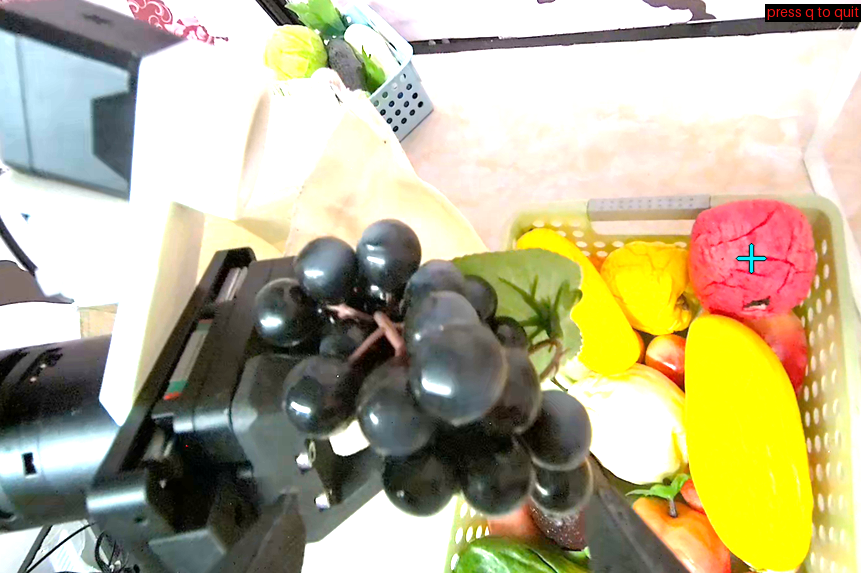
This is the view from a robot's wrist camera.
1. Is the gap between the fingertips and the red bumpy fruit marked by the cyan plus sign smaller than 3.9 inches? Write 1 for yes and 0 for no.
0
